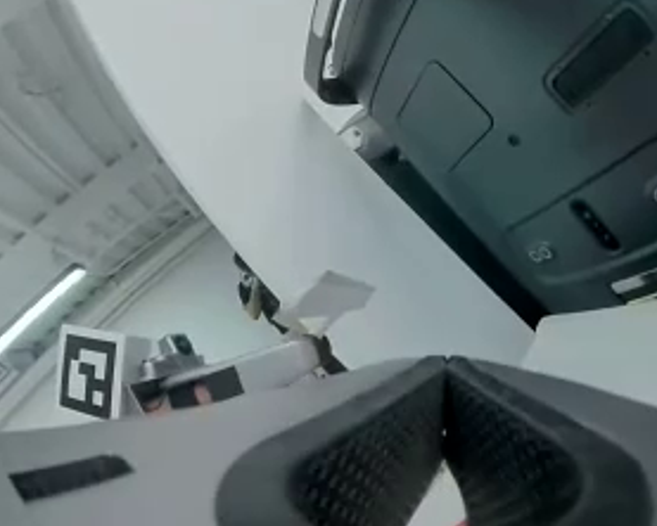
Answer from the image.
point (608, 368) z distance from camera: 266 mm
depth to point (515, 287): 574 mm
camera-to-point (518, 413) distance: 72 mm
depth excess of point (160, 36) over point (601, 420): 523 mm
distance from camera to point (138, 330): 4175 mm
